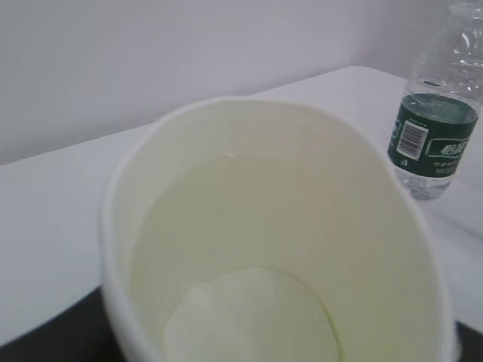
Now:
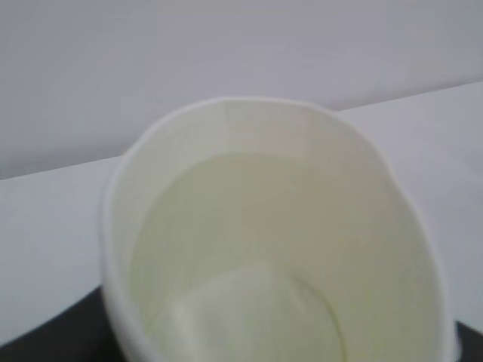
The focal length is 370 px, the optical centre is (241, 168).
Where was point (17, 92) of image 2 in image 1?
out of view
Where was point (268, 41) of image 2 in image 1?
[109, 40]
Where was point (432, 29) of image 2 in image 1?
[287, 20]
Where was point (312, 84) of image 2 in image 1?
[172, 82]
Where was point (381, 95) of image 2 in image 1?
[250, 87]
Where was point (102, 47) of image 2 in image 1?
out of view
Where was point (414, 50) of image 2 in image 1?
[273, 42]
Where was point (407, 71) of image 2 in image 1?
[270, 62]
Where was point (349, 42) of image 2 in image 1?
[203, 37]
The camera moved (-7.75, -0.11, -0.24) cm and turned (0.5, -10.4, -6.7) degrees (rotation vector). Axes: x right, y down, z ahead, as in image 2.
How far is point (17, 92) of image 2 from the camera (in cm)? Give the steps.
In image 1: out of view, so can't triangulate
Estimated depth: about 32.3 cm
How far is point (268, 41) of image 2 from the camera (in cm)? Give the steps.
In image 1: (109, 40)
Lens distortion: small
Without the rotation = (109, 40) rotated by (-0.5, 10.4, 6.7) degrees = (196, 39)
Disparity in x = 196 - 268 = -72 px
Pixels from centre = 196 - 241 = -45 px
Depth = (focal length * move right - pixels from centre * move ahead) / disparity = (370 * (-7.75) - (-45) * (-0.24)) / (-72) = (-2867.5 - 10.8) / (-72) = -2878.3 / (-72) = 40.0 cm
